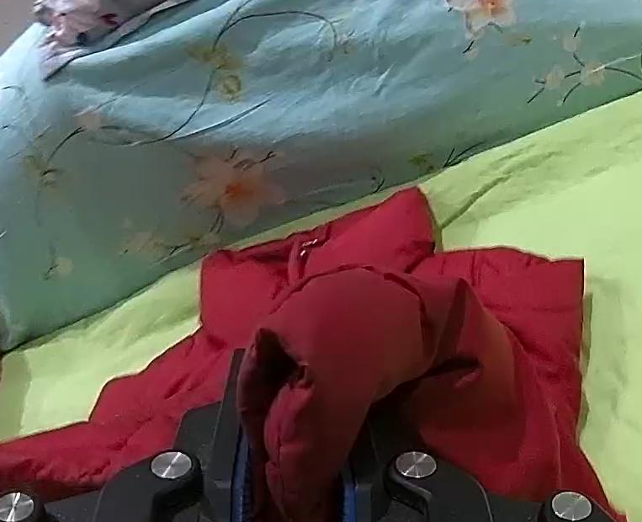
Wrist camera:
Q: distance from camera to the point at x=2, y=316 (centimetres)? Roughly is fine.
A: 71 centimeters
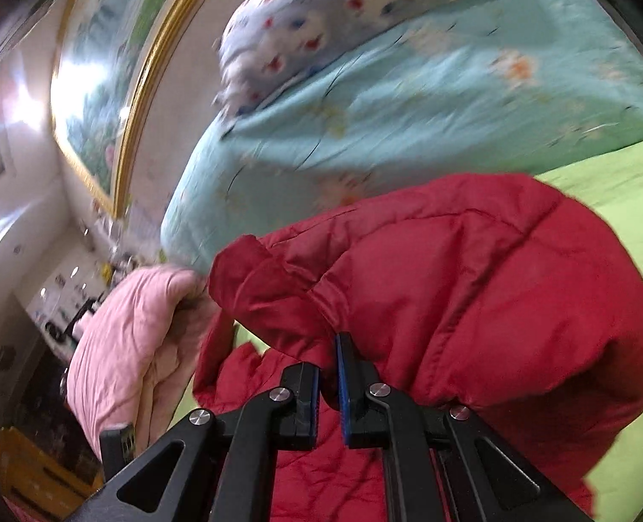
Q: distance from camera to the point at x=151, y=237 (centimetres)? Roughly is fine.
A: 128 centimeters
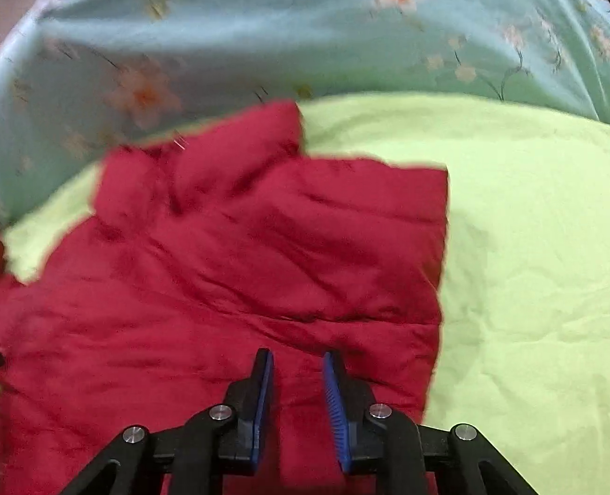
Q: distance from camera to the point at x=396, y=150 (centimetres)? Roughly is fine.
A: 26 centimeters
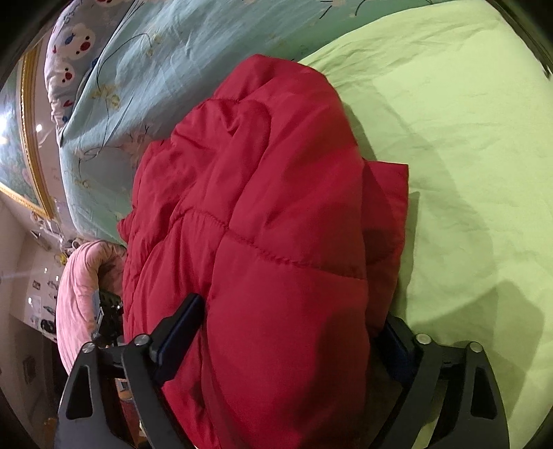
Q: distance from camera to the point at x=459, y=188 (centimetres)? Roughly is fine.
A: 8 centimeters
